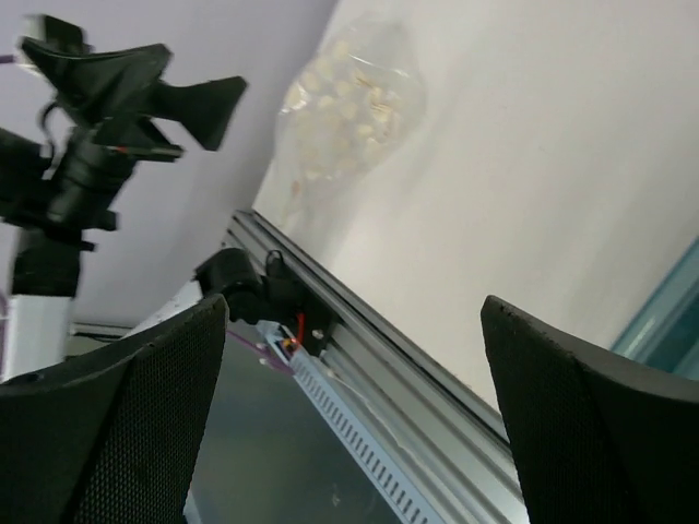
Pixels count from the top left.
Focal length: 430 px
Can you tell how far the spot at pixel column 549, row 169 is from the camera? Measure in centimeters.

The spot at pixel column 549, row 169 sits about 40.4 cm away.

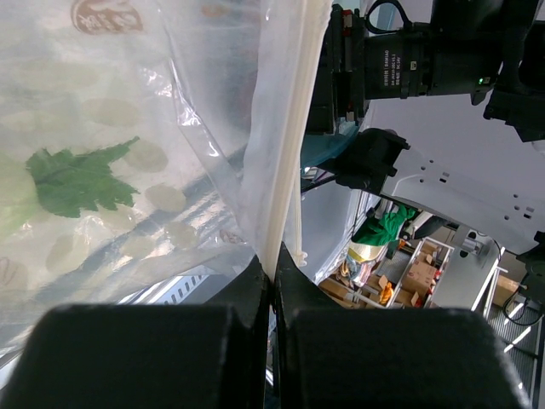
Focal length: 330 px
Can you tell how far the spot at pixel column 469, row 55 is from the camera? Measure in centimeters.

The spot at pixel column 469, row 55 sits about 25.4 cm away.

